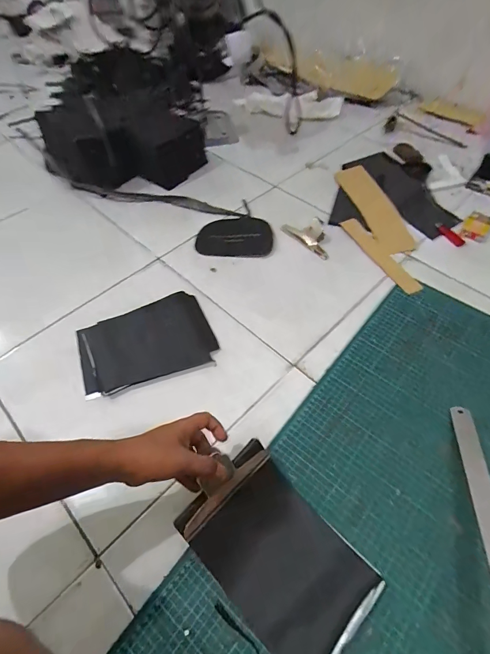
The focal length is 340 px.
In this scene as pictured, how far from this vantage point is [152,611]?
0.416 metres

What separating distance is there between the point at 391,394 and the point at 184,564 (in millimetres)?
404

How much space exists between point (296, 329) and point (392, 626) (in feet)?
1.445

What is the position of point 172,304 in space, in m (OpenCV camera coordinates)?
(-0.147, -0.046, 0.688)

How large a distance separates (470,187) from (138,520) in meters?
1.100

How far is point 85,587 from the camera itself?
16.92 inches

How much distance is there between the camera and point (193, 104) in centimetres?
118.4

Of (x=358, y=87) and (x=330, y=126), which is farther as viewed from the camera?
(x=358, y=87)

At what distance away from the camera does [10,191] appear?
3.740 feet

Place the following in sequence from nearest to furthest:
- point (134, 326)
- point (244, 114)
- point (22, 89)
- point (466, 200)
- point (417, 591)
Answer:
point (417, 591)
point (134, 326)
point (466, 200)
point (244, 114)
point (22, 89)

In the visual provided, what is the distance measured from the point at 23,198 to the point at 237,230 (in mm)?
816

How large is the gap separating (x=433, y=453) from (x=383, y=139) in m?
1.032

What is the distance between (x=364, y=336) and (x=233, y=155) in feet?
2.420

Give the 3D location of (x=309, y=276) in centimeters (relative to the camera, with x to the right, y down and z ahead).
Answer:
(13.6, -10.6, 71.7)

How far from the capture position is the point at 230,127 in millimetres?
1149

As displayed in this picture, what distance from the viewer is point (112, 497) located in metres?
0.492

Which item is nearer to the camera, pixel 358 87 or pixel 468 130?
pixel 468 130

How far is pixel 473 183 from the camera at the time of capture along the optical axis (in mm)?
926

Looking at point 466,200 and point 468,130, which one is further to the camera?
point 468,130

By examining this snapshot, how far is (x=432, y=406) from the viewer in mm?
563

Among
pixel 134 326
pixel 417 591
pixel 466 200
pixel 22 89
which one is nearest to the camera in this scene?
pixel 417 591

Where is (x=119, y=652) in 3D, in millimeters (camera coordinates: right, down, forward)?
(-146, 376, 395)

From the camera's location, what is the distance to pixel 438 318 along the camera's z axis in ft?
2.181
